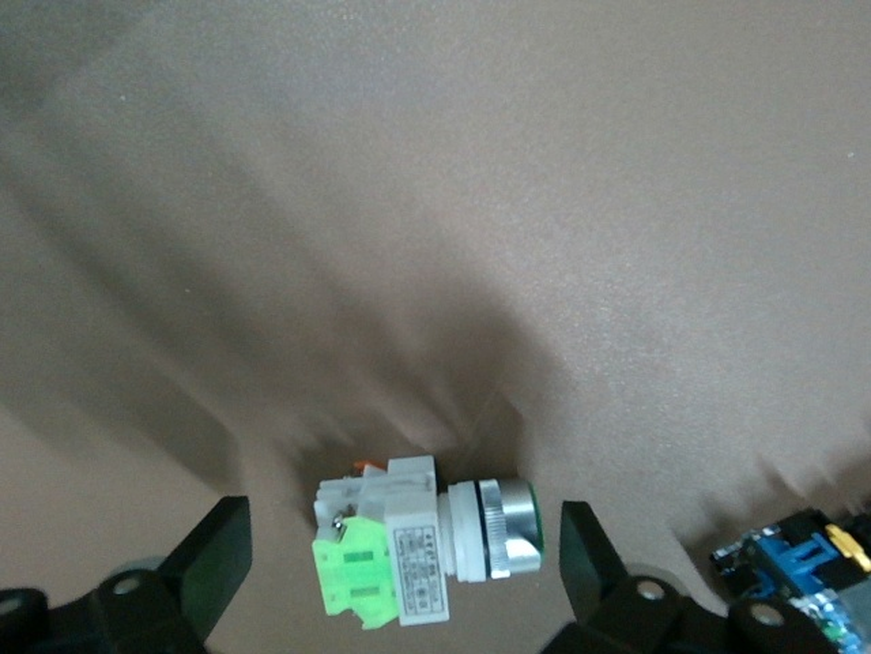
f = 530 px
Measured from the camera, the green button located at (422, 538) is 5.5 in away.
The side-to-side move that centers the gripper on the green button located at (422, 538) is 0.2 in to the right.
